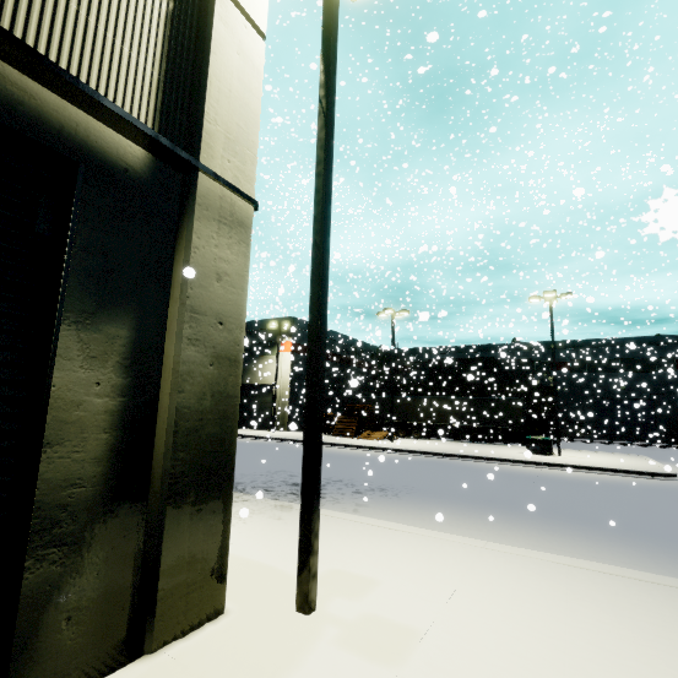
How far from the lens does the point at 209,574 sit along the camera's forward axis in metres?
4.11

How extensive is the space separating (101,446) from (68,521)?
2.04 ft

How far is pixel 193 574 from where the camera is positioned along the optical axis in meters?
3.94

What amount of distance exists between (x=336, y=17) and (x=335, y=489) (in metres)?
11.6

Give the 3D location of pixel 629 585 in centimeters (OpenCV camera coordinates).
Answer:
(406, 346, 562)

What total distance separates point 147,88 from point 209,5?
1.57 meters

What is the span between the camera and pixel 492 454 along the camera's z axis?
76.0 ft

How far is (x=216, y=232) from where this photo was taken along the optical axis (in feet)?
14.8

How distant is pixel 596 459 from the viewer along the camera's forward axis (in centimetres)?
2281

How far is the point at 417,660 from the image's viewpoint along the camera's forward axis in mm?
3657

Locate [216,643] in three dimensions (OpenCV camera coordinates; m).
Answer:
(-1.19, 2.94, 3.72)

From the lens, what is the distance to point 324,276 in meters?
5.04

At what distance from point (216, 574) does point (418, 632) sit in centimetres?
223

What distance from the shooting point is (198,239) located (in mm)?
4264

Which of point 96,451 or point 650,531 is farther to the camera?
point 650,531

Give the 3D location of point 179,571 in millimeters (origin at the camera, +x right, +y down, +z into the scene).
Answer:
(-1589, 2307, 3805)

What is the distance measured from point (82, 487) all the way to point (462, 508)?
9.94m

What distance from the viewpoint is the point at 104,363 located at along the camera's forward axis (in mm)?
3503

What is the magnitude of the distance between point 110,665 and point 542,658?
3.99 metres

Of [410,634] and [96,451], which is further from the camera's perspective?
[410,634]

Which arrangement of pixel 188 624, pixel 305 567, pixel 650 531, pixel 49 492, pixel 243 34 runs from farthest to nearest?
pixel 650 531
pixel 243 34
pixel 305 567
pixel 188 624
pixel 49 492

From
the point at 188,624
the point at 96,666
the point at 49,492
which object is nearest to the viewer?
the point at 49,492

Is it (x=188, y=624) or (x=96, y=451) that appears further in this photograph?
(x=188, y=624)
